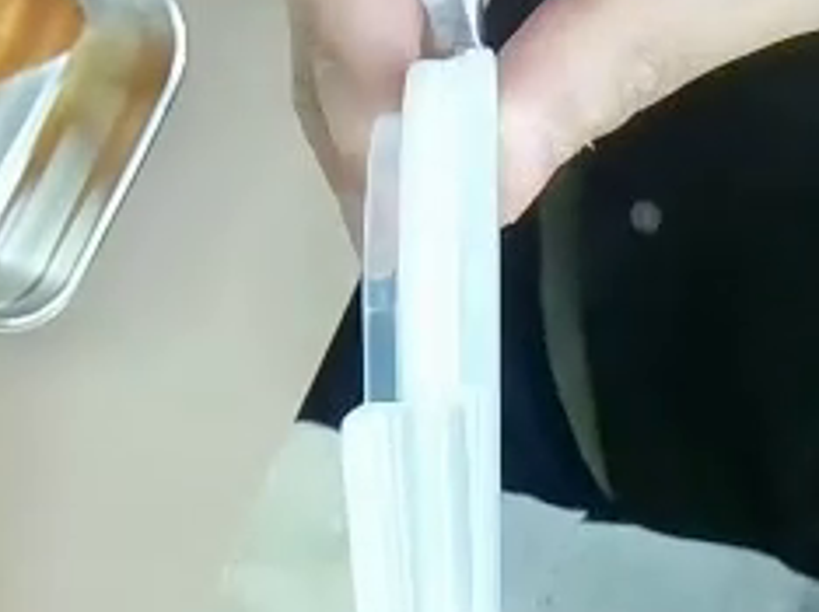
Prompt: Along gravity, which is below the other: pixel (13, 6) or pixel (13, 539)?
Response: Pixel (13, 539)

